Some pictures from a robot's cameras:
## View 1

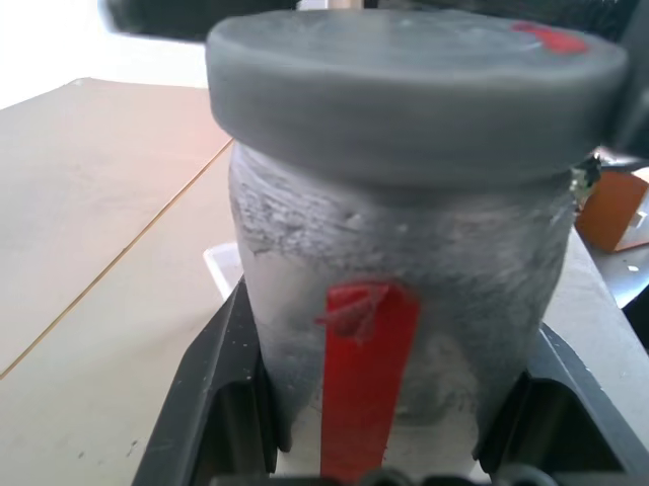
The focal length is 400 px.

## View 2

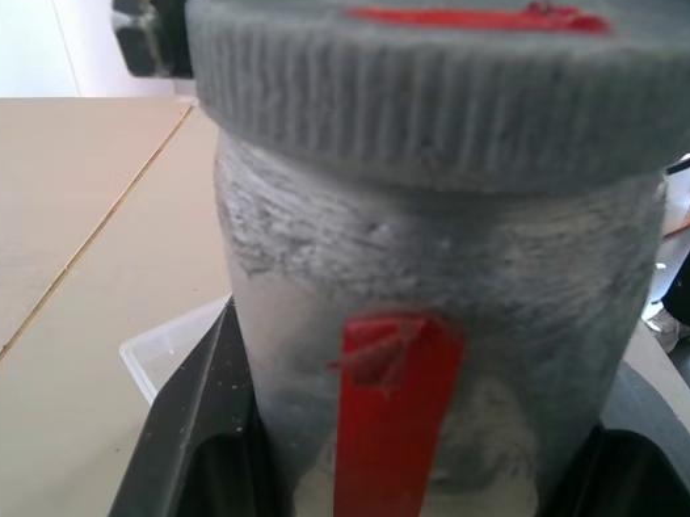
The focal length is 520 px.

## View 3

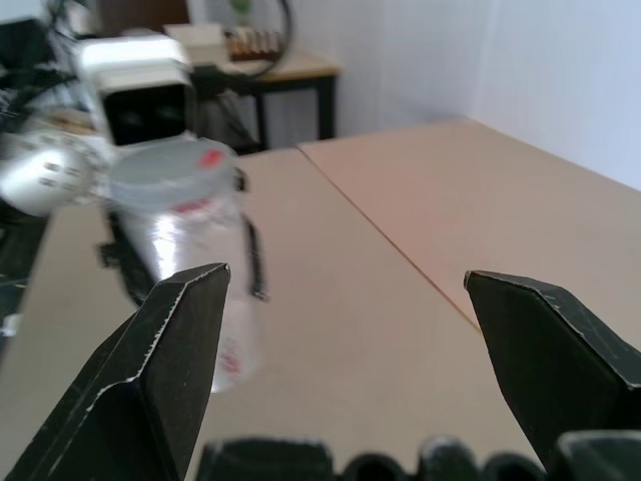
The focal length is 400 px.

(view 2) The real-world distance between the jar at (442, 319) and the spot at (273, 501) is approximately 3 centimeters.
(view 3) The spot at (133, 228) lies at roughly 16 centimeters from the camera.
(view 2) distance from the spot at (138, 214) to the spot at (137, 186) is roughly 5 centimeters
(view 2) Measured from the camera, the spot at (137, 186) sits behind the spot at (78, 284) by 11 centimeters.
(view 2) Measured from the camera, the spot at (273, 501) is 7 centimeters away.
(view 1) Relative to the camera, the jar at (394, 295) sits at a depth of 6 centimeters.
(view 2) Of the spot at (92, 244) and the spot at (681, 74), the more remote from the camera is the spot at (92, 244).
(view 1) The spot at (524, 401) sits 6 centimeters from the camera.
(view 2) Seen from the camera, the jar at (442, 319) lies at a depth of 6 centimeters.
